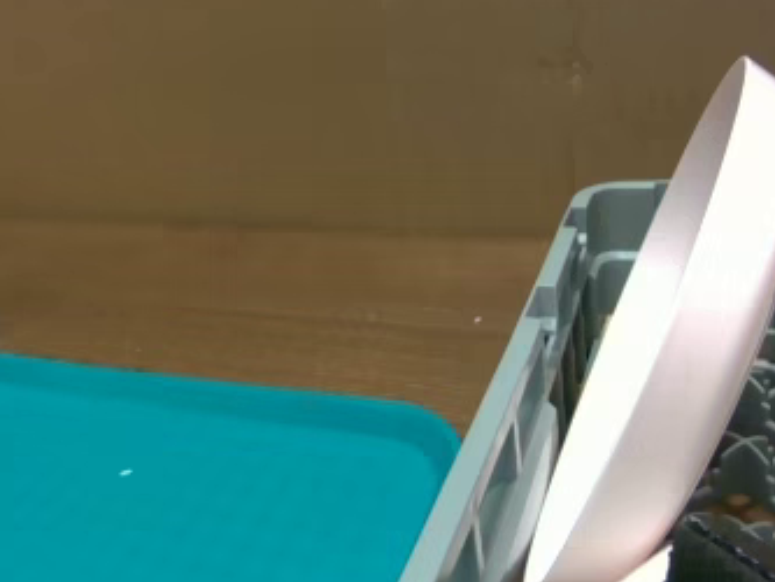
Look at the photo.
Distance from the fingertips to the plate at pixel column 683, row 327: 11.5 cm.
